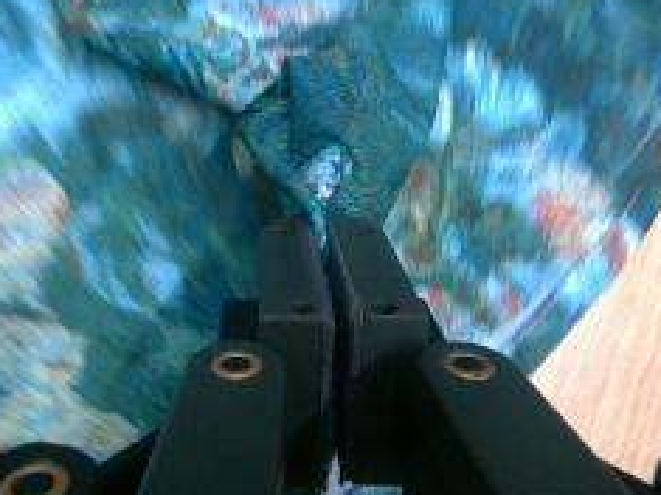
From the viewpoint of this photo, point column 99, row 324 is 9.1cm away.
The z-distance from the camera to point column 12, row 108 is 10.1cm.
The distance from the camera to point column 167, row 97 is 11.2cm.
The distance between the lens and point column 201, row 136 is 11.0cm.
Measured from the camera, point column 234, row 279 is 10.1cm away.
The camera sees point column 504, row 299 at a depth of 11.6cm.
